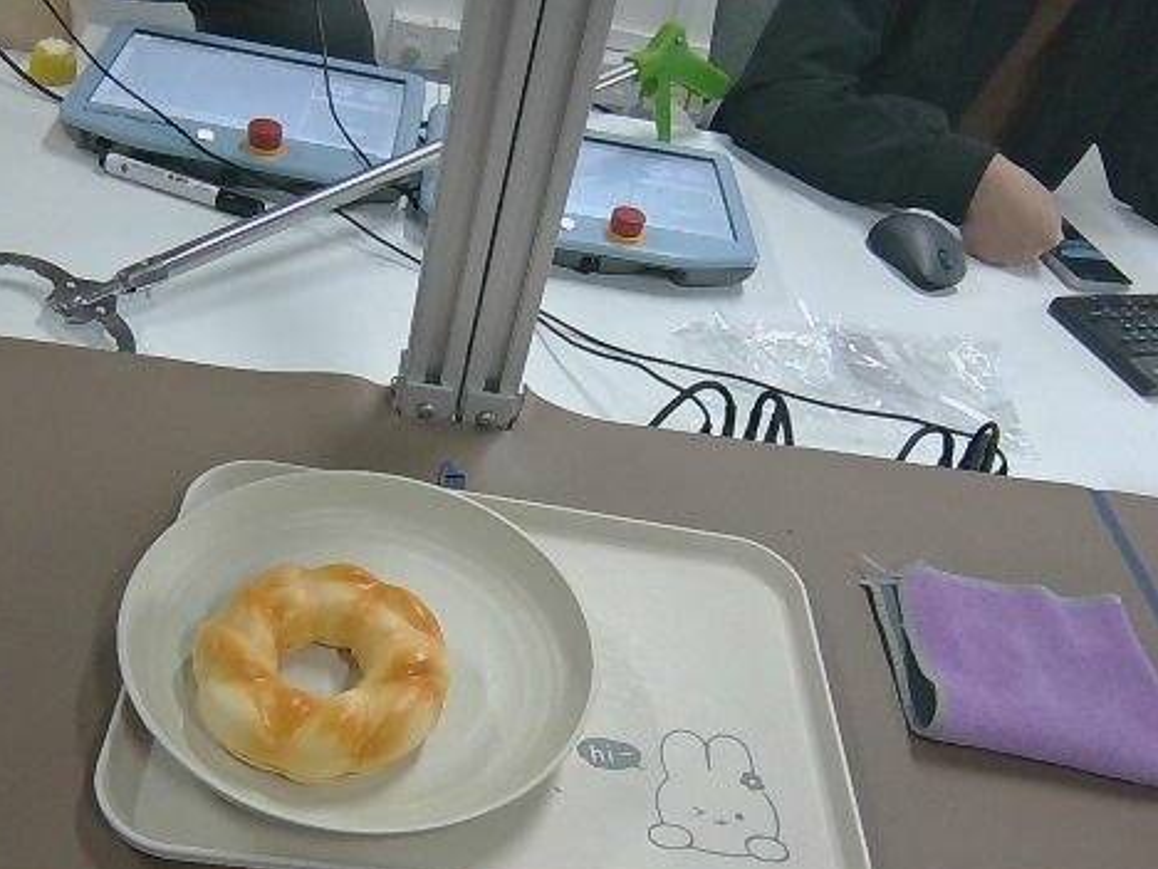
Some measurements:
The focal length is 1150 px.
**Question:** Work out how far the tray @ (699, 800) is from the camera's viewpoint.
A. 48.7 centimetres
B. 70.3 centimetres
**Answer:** A

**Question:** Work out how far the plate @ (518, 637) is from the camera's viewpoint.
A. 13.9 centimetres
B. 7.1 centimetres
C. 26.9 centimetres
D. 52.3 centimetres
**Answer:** D

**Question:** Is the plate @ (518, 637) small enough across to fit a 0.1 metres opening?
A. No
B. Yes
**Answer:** A

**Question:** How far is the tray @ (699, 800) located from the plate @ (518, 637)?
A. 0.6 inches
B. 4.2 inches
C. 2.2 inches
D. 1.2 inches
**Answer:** B

